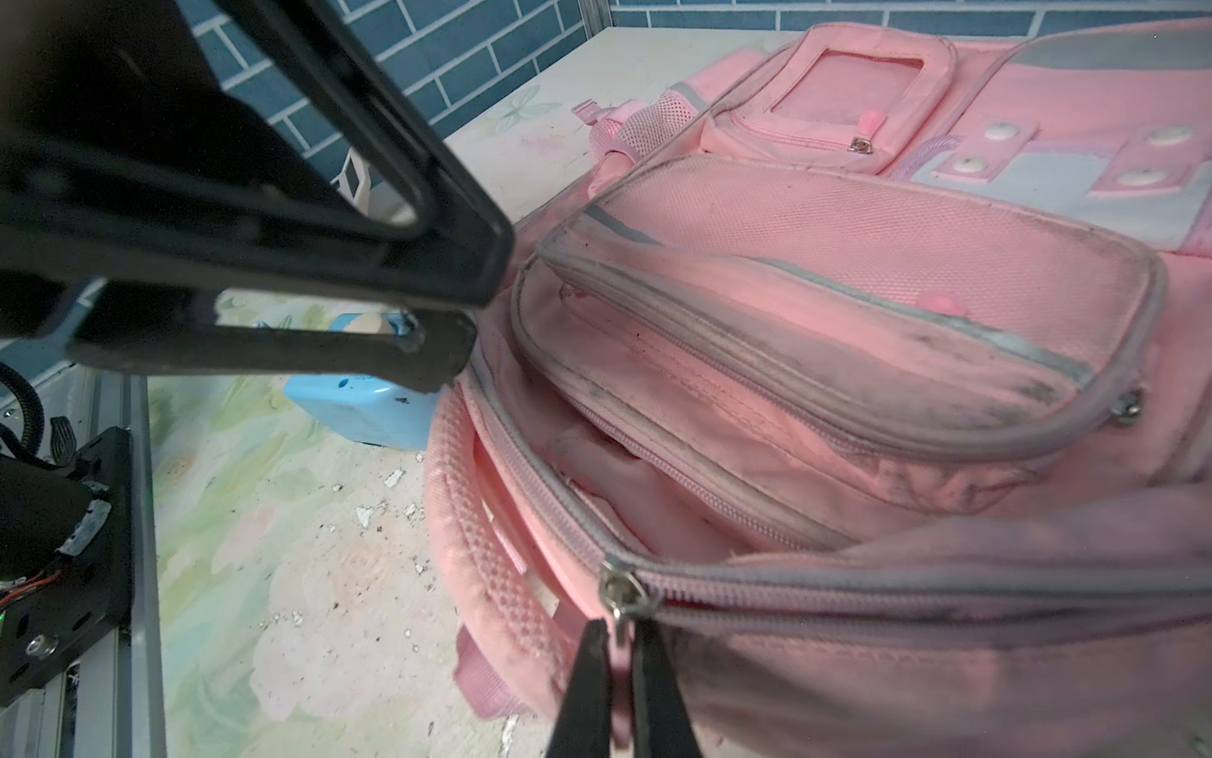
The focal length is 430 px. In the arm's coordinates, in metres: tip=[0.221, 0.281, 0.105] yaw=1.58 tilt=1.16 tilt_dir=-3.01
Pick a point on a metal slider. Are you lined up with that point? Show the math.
Metal slider: at (619, 591)
Spot straight below the gripper: (611, 641)
Error right in the picture ≈ 0.006 m
Error up in the picture ≈ 0.005 m
Picture right, in the arm's axes = (cos(yaw), sin(yaw)) = (cos(1.58), sin(1.58)) = (-0.009, 1.000)
Picture up, in the arm's axes = (-sin(yaw), cos(yaw)) = (-1.000, -0.009)
Move = error right * picture right + error up * picture up = 0.006 * (-0.009, 1.000) + 0.005 * (-1.000, -0.009) = (-0.005, 0.006) m
Target = tip + move = (0.221, 0.281) + (-0.005, 0.006) = (0.216, 0.287) m
Distance to move = sqrt((-0.005)^2 + 0.006^2) = 0.008 m
Lined up (within 0.02 m)? 0.008 < 0.02, so yes
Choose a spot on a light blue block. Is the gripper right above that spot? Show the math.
Light blue block: at (367, 406)
Spot straight below the gripper: (611, 641)
Error right in the picture ≈ -0.139 m
Error up in the picture ≈ 0.113 m
Picture right, in the arm's axes = (cos(yaw), sin(yaw)) = (cos(1.58), sin(1.58)) = (-0.009, 1.000)
Picture up, in the arm's axes = (-sin(yaw), cos(yaw)) = (-1.000, -0.009)
Move = error right * picture right + error up * picture up = -0.139 * (-0.009, 1.000) + 0.113 * (-1.000, -0.009) = (-0.112, -0.140) m
Target = tip + move = (0.221, 0.281) + (-0.112, -0.140) = (0.109, 0.141) m
Distance to move = sqrt((-0.112)^2 + (-0.140)^2) = 0.179 m
Lined up (within 0.02 m)? 0.179 >= 0.02, so no
